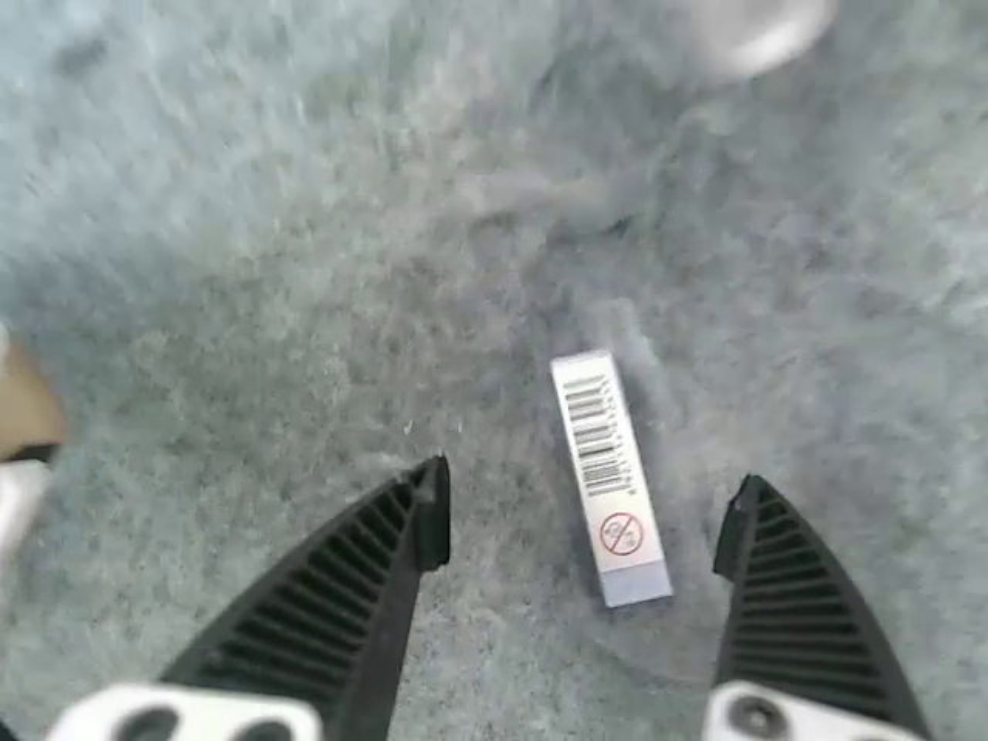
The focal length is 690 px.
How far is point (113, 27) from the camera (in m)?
0.18
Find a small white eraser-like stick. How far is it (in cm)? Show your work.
Pixel: (619, 516)
Endpoints: (581, 354), (640, 600)
Apparent span = √((640 - 581)² + (600 - 354)²) = 253 px
True span ≈ 6.3 cm
Depth = focal length × true span / apparent span = 690 × 6.3 / 253 = 17.2 cm
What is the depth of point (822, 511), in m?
0.18
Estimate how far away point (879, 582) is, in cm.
18.0
